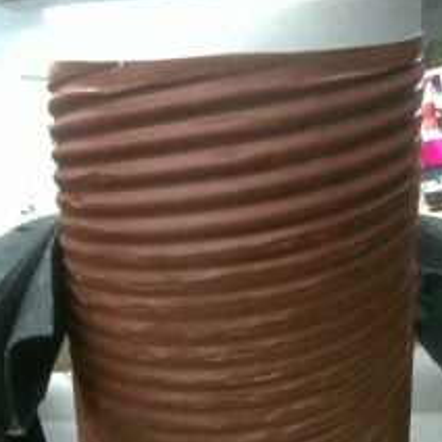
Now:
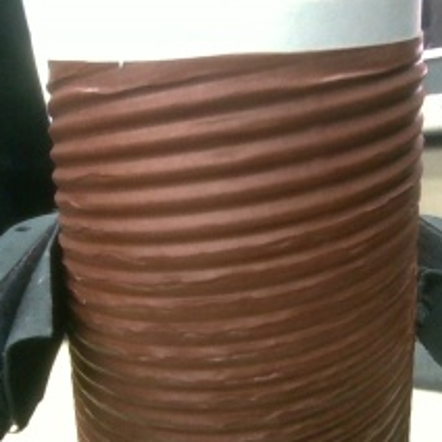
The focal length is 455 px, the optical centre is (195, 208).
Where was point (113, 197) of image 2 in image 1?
moved
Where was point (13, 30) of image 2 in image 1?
out of view
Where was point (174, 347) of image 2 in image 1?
moved
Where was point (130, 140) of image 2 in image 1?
moved
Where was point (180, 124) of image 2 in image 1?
moved
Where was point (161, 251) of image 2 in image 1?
moved
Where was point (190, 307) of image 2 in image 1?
moved
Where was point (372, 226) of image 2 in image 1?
on the gripper
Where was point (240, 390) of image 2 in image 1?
moved
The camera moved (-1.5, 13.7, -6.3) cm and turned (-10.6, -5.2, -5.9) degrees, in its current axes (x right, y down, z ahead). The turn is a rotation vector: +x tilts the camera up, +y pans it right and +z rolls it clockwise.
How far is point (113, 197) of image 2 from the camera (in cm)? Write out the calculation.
In image 1: it moved, so can't triangulate
Depth by eye ≈ 6.3 cm
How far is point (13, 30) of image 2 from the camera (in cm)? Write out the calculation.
In image 1: out of view, so can't triangulate
Depth by eye ≈ 140.3 cm
